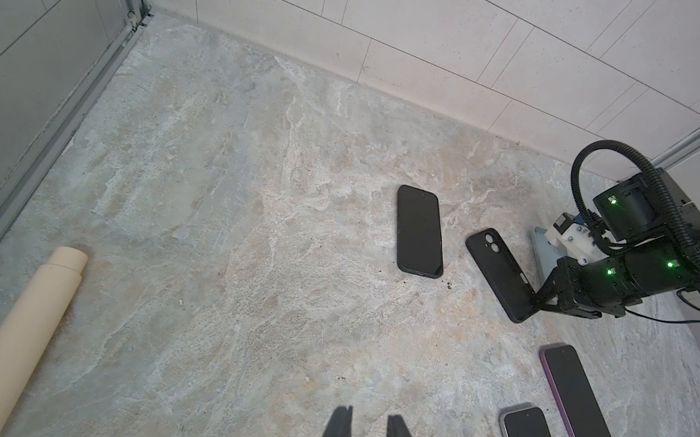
Q: How far back from the lens is the spot at pixel (424, 430)?
A: 13.1 inches.
Q: Find the distance between the spot at pixel (242, 98) and the spot at pixel (424, 430).
A: 20.4 inches.
Q: Judge whether the spot at pixel (524, 414) lies more than 7 inches away from the camera. (Y/N)
A: Y.
Q: which of the spot at pixel (670, 148) and the spot at pixel (190, 201) does the camera see from farther away
A: The spot at pixel (670, 148).
Q: Work out how far the spot at pixel (188, 154) is from the camera's viewpoint.
A: 17.0 inches.
Q: How far does the spot at pixel (242, 98) lie from the point of view of this shot?
A: 20.4 inches.
Q: For this image, determine the depth of the spot at pixel (443, 10).
A: 22.0 inches.
Q: Determine the distance from the spot at pixel (524, 414) to the spot at pixel (190, 201).
A: 19.9 inches.
